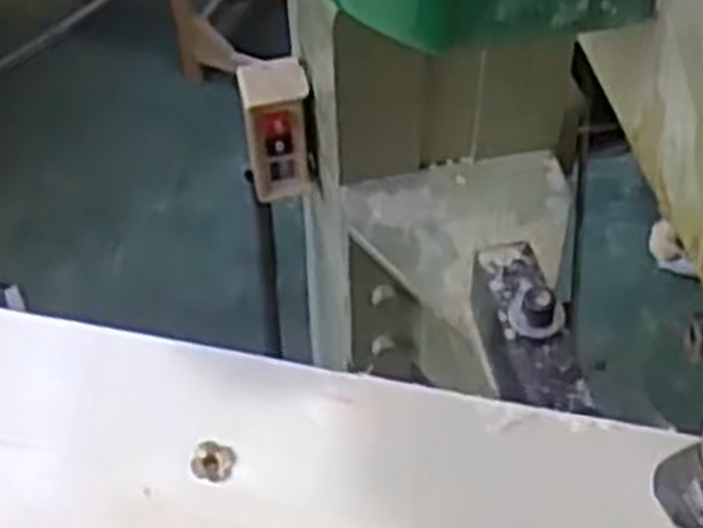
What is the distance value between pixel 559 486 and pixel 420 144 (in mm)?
374

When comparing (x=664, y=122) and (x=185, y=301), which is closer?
(x=664, y=122)

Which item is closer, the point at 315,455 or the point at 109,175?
the point at 315,455

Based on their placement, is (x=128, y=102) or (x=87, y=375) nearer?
(x=87, y=375)

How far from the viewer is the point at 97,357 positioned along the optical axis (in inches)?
18.32

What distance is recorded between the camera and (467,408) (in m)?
0.459

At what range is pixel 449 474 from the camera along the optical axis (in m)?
0.440

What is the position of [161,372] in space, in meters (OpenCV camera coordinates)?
(-0.081, 0.046, 0.463)

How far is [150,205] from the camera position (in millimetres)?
1856

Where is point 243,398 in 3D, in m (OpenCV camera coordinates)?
(-0.045, 0.056, 0.459)

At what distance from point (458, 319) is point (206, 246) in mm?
1173

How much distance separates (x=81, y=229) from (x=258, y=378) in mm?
1441

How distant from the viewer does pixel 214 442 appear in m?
0.451

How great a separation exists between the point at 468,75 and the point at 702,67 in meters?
0.459

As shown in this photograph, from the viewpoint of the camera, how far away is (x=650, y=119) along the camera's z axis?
0.316 m

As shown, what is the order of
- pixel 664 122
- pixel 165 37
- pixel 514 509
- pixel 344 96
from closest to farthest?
1. pixel 664 122
2. pixel 514 509
3. pixel 344 96
4. pixel 165 37

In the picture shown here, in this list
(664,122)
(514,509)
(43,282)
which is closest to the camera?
(664,122)

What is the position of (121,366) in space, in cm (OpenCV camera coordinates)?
(-9.8, 4.4, 46.4)

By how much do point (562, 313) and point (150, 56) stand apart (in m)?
1.497

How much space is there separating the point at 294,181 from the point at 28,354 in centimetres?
42.6

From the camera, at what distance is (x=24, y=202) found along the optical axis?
6.047 ft

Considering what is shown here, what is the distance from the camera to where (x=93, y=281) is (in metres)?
1.812

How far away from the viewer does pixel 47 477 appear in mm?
443
